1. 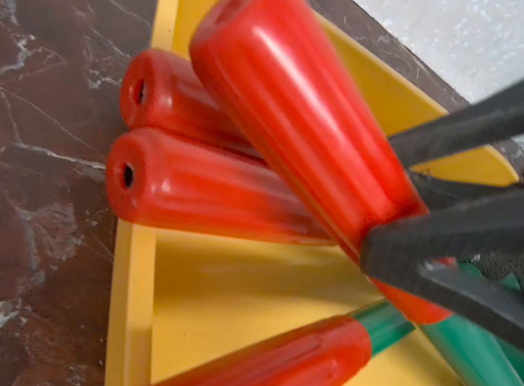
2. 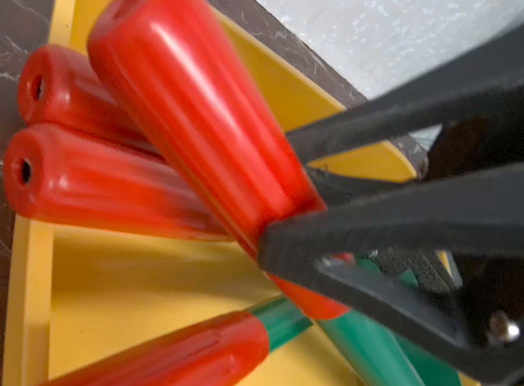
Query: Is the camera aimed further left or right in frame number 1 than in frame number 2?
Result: left
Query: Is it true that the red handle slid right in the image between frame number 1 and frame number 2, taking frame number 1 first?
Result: no
